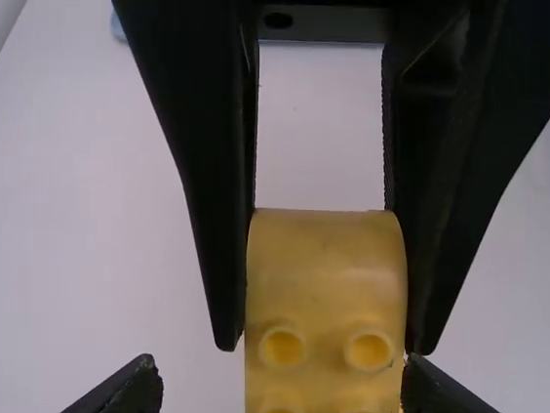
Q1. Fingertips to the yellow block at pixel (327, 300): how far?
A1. 3.3 cm

